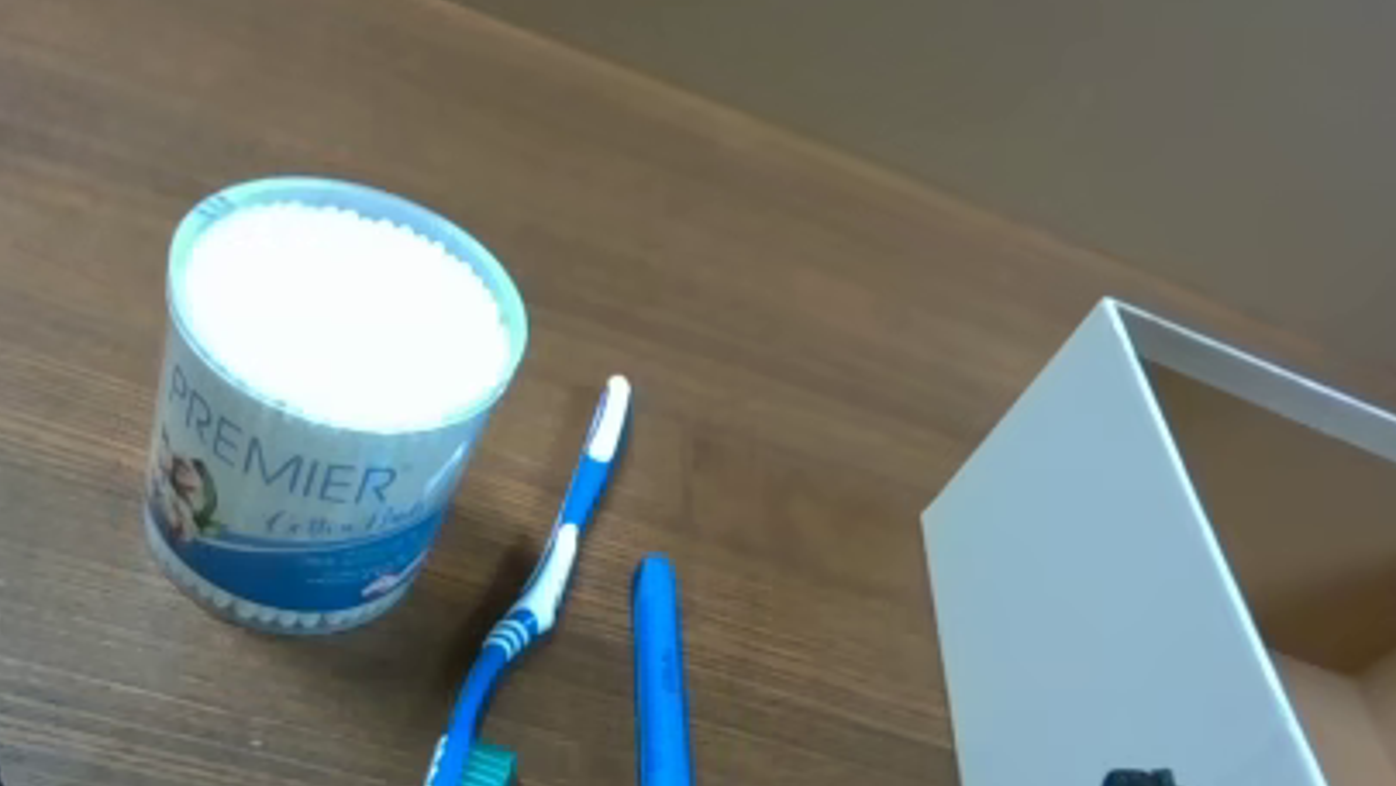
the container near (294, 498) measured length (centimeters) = 10.7
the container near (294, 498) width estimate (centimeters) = 6.8
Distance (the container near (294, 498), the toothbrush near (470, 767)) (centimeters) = 7.4
